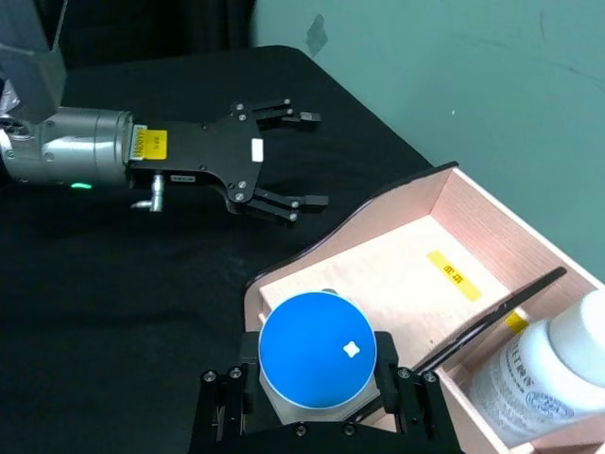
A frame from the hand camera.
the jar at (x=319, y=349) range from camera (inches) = 5.8
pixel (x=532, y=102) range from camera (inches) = 15.5
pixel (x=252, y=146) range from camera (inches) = 11.4
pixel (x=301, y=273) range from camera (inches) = 11.0
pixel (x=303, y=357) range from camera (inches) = 5.7
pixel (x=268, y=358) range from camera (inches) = 5.7
